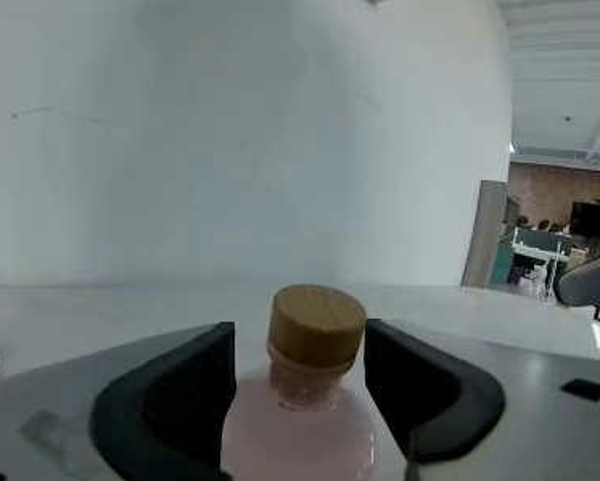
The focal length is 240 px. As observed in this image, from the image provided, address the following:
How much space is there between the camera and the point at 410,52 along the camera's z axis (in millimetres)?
444

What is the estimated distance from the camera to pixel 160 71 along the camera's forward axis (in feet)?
0.654

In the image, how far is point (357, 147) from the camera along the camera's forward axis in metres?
0.410

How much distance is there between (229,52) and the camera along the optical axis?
0.768ft

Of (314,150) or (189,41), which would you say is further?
(314,150)

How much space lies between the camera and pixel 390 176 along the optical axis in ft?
1.620

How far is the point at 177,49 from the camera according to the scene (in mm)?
200

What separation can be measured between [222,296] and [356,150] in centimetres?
32.6

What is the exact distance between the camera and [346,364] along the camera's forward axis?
3.01 inches

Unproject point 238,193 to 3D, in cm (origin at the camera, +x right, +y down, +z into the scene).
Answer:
(-7.8, -5.9, 30.1)

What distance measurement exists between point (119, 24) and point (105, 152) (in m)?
0.139

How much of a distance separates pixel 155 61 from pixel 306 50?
0.216 metres

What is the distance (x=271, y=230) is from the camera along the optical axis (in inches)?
13.64

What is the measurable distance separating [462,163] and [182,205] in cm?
92.7

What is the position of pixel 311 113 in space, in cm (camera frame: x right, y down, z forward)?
(1.8, -19.0, 33.1)

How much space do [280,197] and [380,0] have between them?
446 mm

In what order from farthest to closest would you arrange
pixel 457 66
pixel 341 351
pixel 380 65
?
1. pixel 457 66
2. pixel 380 65
3. pixel 341 351

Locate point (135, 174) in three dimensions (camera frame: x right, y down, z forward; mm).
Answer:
(-174, -66, 221)

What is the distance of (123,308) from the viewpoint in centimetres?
20.5

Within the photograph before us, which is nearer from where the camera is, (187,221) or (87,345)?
(87,345)

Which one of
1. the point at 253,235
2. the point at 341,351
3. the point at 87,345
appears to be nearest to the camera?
the point at 341,351

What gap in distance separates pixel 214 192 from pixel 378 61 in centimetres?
40.6

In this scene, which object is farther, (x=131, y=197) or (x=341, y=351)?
(x=131, y=197)
